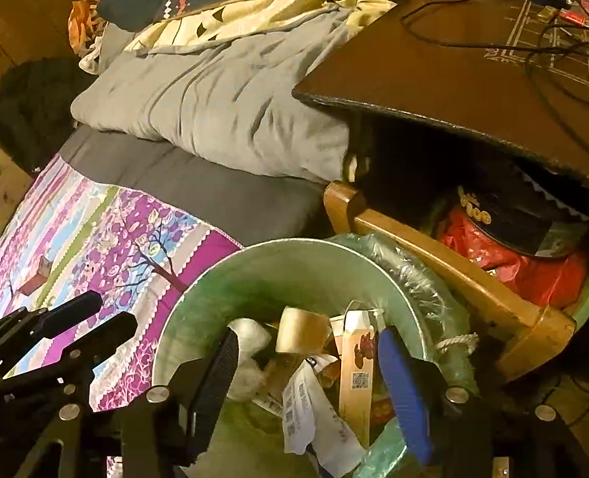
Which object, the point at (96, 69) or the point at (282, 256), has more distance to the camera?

Probably the point at (96, 69).

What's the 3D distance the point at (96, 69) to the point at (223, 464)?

It comes to 178.4 centimetres.

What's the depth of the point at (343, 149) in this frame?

About 35.9 centimetres.

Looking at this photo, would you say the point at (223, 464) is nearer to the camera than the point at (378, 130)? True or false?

True

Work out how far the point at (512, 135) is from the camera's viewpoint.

Close to 20.4 centimetres.

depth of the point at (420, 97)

The depth is 26.1 centimetres.

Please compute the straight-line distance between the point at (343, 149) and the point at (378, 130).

Just about 6.5 centimetres.

